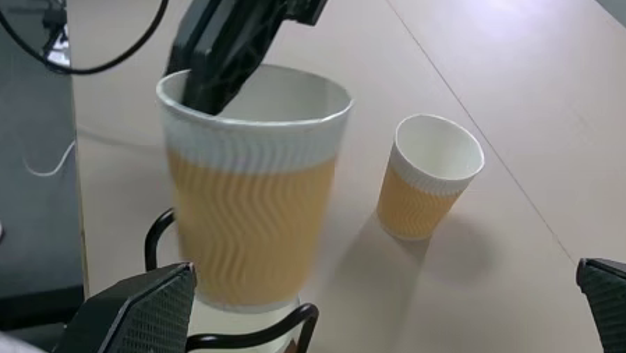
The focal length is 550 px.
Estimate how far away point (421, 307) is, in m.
0.42
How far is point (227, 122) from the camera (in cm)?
17.2
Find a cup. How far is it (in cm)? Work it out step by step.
Pixel: (448, 162)
Edges: (382, 222), (457, 124)
Apparent size = sqrt((457 - 382)**2 + (222 - 124)**2) = 123 px
Real size ~ 10.0 cm
Distance = focal length * real size / apparent size = 550 * 10.0 / 123 = 44.7 cm
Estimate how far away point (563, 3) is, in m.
0.89
